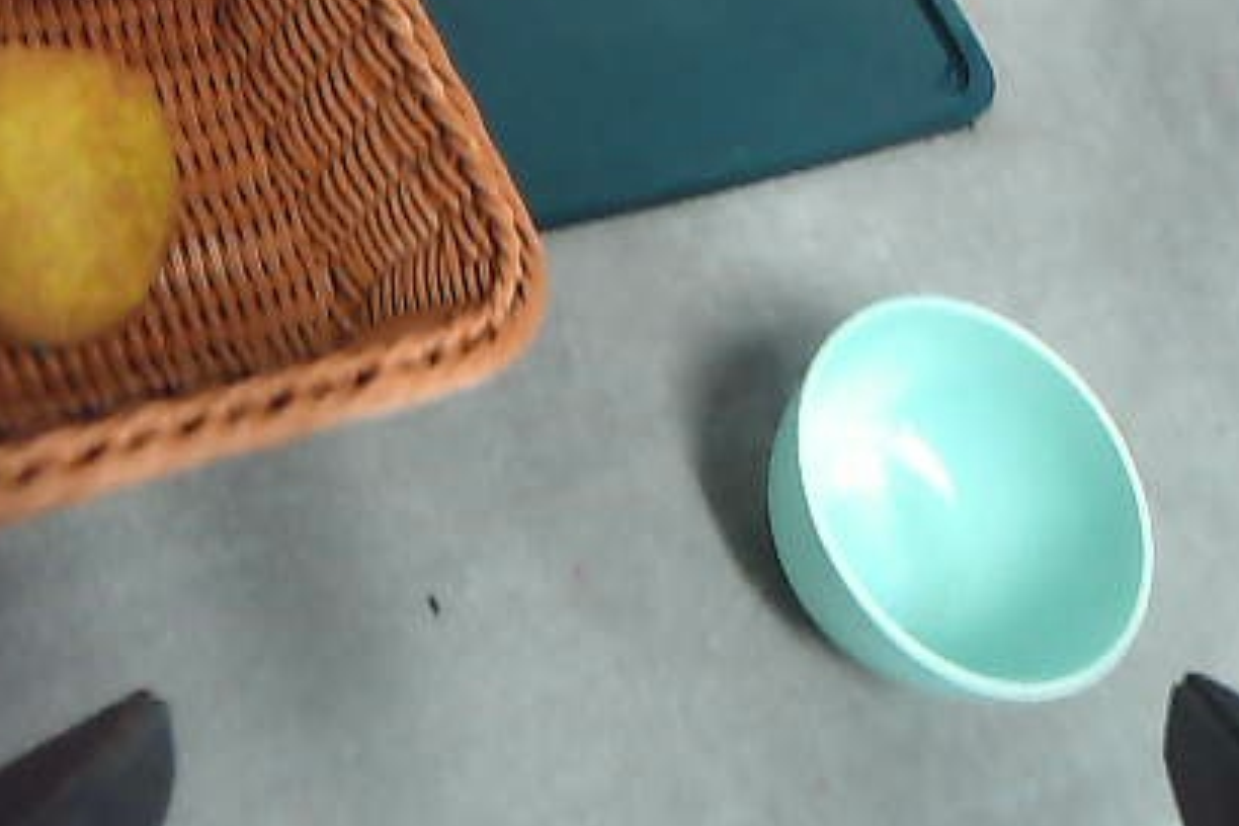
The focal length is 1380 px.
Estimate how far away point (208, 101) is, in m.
0.390
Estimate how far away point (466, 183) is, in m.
0.356
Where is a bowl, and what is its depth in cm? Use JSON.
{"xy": [961, 523], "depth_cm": 44.6}
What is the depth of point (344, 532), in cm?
36.4
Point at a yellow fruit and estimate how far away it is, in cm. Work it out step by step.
Position in the image: (40, 198)
Opposite edges: (9, 342), (76, 52)
Size in the image = sqrt((76 - 9)^2 + (342 - 52)^2) = 298 px
Actual size ≈ 7.1 cm
Distance from the camera = focal length * actual size / size in the image = 1380 * 7.1 / 298 = 32.9 cm
